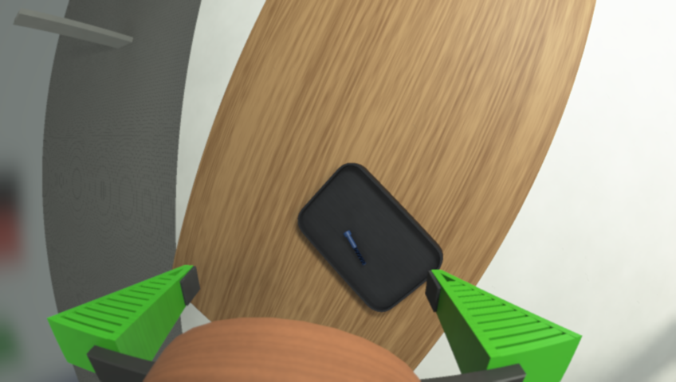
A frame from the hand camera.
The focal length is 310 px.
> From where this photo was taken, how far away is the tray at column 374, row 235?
About 320 mm
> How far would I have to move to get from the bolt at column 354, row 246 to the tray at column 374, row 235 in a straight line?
About 24 mm
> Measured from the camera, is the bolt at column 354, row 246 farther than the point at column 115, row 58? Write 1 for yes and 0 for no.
0
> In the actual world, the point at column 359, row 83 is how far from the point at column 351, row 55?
About 35 mm
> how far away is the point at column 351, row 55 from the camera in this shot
About 320 mm
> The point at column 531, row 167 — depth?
About 259 mm
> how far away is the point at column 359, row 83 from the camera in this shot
About 319 mm
